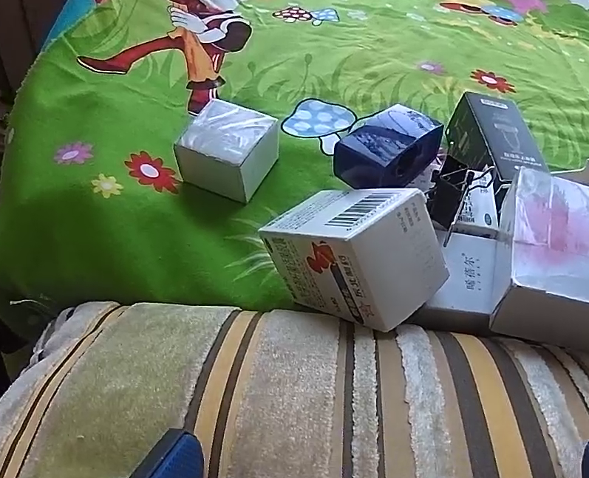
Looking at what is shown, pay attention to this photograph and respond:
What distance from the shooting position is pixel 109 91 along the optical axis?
0.277 meters

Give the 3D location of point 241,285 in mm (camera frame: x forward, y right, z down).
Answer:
(224, -27, 22)

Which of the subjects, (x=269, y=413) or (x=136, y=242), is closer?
(x=269, y=413)

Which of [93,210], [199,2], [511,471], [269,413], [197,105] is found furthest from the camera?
[199,2]

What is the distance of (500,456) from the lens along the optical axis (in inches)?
4.00

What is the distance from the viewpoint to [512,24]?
459mm

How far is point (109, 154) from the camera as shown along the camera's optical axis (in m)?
0.249

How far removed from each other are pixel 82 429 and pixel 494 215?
198 mm

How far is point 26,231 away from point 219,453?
0.611 feet

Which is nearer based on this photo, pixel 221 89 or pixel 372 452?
pixel 372 452

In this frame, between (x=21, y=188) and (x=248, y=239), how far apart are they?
0.464 feet

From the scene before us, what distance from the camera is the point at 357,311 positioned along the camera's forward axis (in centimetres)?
16.5

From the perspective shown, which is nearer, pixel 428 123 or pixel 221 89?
pixel 428 123

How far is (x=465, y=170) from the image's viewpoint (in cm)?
19.1

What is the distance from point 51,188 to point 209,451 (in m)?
0.184

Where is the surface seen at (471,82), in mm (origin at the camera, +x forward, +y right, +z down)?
(355, 145, -139)

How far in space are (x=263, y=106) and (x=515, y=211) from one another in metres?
0.196

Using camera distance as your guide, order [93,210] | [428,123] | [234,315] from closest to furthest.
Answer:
1. [234,315]
2. [428,123]
3. [93,210]

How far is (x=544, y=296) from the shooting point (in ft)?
0.481

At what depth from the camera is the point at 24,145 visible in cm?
23.9

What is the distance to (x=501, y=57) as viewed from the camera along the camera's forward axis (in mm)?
395

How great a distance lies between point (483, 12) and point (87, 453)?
56.5cm

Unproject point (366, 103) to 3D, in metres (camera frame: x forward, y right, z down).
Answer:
(0.323, 0.050, -0.101)
